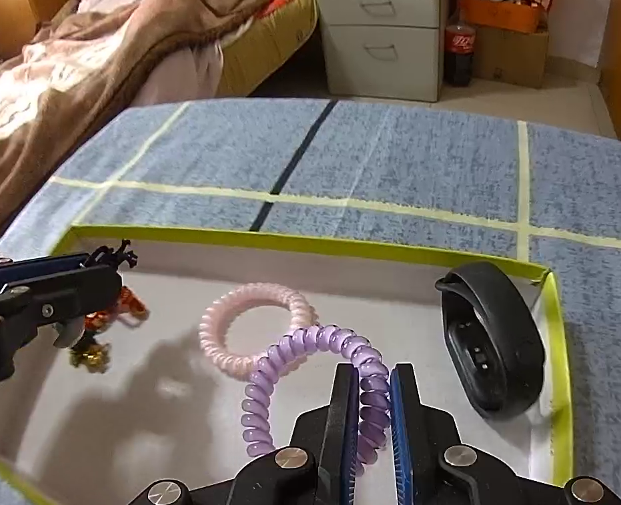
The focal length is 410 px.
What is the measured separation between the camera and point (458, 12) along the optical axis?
1.180m

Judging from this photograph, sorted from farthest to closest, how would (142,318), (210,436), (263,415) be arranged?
(142,318), (210,436), (263,415)

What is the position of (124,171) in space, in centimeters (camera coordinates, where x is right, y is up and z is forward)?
(-16.2, 7.0, 32.5)

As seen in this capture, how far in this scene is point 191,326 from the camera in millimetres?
205

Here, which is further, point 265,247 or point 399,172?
point 399,172

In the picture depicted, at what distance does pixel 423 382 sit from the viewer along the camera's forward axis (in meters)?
0.163

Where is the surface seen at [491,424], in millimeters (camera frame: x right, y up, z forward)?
(72, -70, 145)

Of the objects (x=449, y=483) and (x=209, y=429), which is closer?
(x=449, y=483)

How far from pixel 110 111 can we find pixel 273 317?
0.601 m

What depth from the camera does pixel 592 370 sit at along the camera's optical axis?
0.149 m

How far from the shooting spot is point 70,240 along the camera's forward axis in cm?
23.5

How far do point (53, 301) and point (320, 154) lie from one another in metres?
0.203

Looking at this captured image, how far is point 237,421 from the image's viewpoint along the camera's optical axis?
0.166 metres

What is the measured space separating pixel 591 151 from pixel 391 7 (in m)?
1.055

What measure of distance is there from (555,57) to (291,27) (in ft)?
3.505

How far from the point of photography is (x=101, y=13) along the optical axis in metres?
1.386

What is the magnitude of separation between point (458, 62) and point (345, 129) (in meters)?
1.206

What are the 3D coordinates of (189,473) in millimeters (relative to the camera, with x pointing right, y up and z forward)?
(-55, -93, 153)

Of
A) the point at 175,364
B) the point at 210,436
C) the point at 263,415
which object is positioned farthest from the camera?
the point at 175,364

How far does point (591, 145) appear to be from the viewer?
0.820 feet

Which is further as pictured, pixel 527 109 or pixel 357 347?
pixel 527 109

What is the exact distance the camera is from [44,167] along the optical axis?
0.543 m

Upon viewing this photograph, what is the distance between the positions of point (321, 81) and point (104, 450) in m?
1.419
